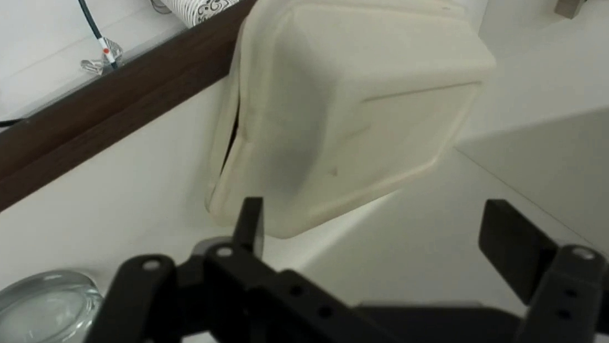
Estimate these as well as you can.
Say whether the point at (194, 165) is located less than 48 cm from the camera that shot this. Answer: Yes.
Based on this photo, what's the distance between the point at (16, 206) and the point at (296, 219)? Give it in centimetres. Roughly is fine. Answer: 14 cm.
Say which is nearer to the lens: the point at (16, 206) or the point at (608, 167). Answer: The point at (16, 206).
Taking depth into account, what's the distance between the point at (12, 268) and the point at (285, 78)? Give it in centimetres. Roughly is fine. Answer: 18 cm.
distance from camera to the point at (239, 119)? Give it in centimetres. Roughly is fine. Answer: 22 cm.
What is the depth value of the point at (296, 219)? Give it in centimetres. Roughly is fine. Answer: 24 cm.
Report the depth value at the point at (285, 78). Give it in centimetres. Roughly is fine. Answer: 20 cm.
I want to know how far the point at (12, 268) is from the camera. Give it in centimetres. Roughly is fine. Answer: 22 cm.
